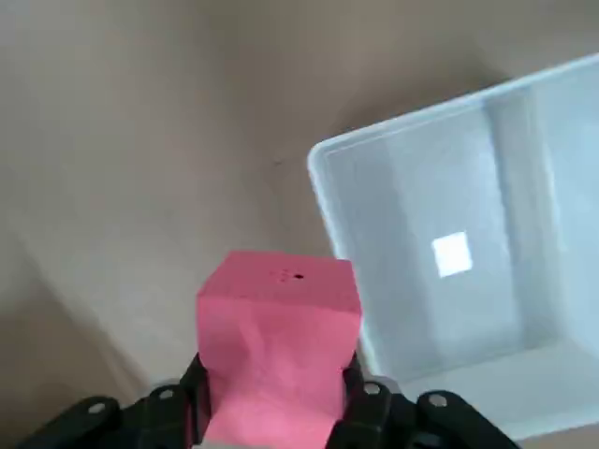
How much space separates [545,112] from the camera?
1.145ft

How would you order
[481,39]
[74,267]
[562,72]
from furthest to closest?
[74,267]
[481,39]
[562,72]

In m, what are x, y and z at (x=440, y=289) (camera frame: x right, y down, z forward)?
(0.158, 0.072, 0.408)

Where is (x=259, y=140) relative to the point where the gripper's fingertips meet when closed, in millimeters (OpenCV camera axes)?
(-33, -142, 216)

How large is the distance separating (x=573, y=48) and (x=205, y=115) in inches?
14.16

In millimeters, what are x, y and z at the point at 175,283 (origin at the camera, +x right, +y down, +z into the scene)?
(-144, 66, 416)

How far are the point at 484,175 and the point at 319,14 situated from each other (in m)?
0.23

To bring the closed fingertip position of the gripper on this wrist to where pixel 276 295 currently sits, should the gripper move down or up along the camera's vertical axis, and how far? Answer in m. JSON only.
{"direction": "up", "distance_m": 0.031}

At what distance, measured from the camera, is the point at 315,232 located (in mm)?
395

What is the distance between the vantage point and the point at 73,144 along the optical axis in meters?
0.38

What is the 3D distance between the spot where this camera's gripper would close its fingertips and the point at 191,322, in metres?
0.30

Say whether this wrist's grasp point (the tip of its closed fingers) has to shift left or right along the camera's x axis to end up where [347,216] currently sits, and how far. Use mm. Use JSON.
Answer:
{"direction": "right", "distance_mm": 59}

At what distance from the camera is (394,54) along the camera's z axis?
34.7 centimetres

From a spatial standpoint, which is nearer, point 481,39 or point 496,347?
point 481,39

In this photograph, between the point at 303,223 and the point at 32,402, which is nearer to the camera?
the point at 303,223

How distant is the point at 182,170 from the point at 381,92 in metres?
0.22

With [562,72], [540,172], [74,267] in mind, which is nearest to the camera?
[562,72]

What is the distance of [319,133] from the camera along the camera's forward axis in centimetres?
36.8

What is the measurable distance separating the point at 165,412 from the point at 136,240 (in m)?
0.34

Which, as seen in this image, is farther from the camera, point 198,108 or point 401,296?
point 401,296

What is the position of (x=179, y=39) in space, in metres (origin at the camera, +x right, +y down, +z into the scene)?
(-0.118, -0.181, 0.348)

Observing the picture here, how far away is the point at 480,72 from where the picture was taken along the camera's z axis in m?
0.35

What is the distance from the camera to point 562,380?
381mm

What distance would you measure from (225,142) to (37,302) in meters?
0.30

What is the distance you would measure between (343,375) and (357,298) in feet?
0.09

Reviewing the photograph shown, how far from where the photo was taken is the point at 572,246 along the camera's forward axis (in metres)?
0.38

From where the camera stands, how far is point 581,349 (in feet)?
1.31
